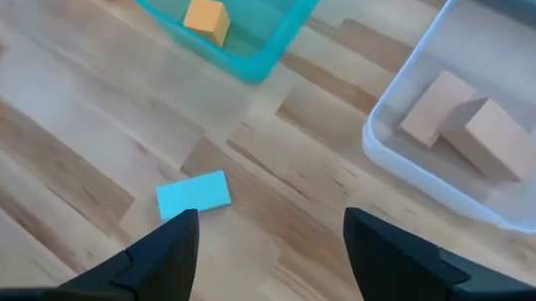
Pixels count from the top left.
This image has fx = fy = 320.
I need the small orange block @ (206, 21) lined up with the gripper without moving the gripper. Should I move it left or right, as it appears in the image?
right

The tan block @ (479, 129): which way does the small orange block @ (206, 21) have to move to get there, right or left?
right

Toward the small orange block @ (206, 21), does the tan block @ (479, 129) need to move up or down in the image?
up

